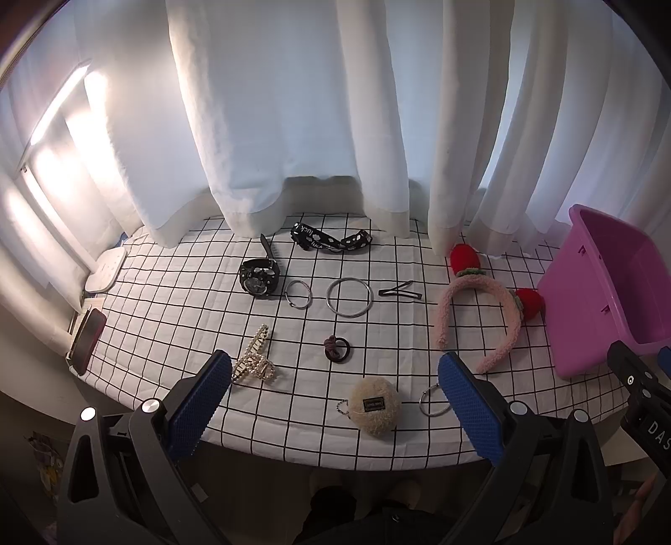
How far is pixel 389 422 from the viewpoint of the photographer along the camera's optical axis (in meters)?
0.27

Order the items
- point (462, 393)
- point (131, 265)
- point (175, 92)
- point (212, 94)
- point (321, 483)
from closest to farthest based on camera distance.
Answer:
point (462, 393) < point (212, 94) < point (175, 92) < point (131, 265) < point (321, 483)

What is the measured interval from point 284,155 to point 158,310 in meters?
0.39

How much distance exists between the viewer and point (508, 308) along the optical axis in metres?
0.36

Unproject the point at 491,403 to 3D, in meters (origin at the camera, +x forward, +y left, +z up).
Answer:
(0.068, -0.053, -0.042)

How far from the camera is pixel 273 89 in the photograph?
12.52 inches

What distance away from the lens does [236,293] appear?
0.43 m

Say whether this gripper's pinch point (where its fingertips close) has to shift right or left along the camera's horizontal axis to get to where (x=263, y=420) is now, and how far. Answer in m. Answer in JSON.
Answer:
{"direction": "left", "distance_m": 0.100}

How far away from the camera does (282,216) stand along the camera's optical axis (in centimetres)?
51.3

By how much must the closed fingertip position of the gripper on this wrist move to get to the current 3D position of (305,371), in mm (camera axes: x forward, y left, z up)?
(219, 43, -96)

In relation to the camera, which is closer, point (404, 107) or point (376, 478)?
point (404, 107)

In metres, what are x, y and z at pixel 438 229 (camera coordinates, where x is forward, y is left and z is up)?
(0.403, -0.172, 0.086)

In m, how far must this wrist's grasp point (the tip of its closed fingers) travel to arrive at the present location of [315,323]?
0.26

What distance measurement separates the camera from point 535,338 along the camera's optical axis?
0.34 meters

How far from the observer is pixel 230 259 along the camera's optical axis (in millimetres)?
478

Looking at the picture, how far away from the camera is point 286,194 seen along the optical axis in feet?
1.62

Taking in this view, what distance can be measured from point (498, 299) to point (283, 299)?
37.3 cm

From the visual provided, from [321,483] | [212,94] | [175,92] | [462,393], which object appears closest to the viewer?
[462,393]

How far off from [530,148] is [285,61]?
1.266 ft

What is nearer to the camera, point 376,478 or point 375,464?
point 375,464

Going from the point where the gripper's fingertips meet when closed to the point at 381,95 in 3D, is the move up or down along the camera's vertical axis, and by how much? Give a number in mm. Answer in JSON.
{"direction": "up", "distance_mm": 257}

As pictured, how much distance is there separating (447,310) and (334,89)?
391 mm

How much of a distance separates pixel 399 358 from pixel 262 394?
7.99 inches

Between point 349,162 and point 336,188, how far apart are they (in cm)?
6.4

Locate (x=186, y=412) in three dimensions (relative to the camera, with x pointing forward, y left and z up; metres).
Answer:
(0.068, 0.051, -0.045)

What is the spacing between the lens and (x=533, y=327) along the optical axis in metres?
0.35
